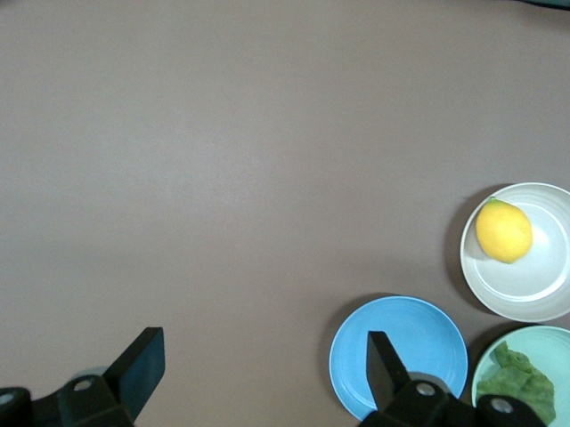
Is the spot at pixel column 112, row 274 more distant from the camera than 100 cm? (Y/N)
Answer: N.
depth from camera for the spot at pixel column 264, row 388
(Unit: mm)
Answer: Approximately 524 mm.
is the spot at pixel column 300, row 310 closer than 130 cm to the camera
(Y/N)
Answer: Y.
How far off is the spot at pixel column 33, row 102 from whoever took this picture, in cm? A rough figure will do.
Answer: Approximately 53 cm.
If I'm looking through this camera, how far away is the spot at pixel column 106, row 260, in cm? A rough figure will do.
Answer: Approximately 53 cm.
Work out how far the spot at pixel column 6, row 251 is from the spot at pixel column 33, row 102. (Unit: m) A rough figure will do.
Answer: Approximately 0.23 m.
